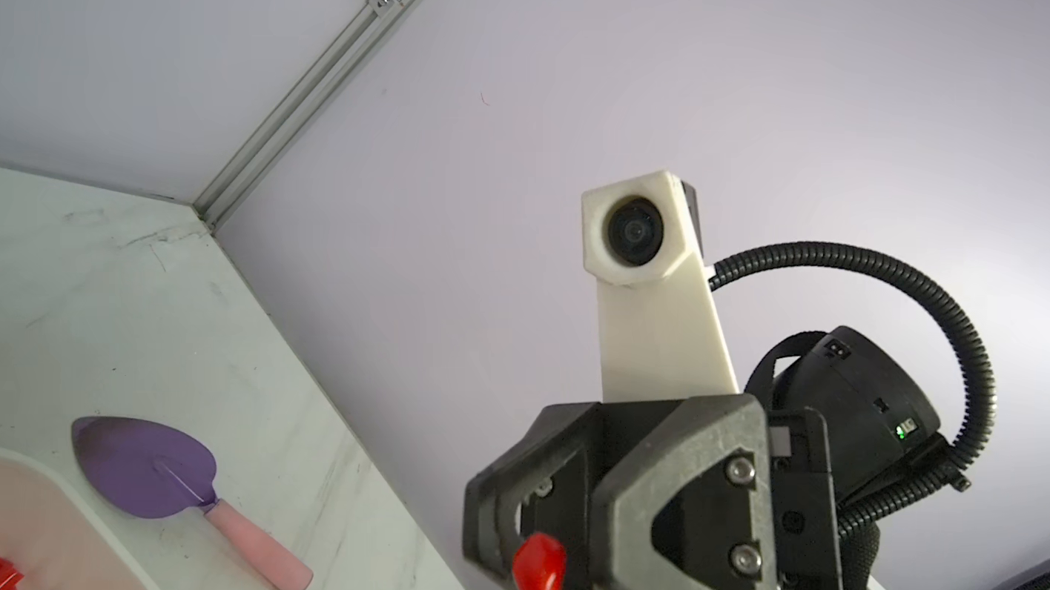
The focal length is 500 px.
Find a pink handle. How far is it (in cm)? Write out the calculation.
Location: (275, 562)
Edges: (214, 506), (305, 588)
Span in the image = sqrt((305 - 214)**2 + (588 - 506)**2) = 122 px
Physical span ~ 9.9 cm
Distance = focal length * physical span / span in the image = 500 * 9.9 / 122 = 40.6 cm
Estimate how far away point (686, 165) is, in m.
0.605
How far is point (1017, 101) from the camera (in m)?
0.535
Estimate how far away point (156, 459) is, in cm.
38.8
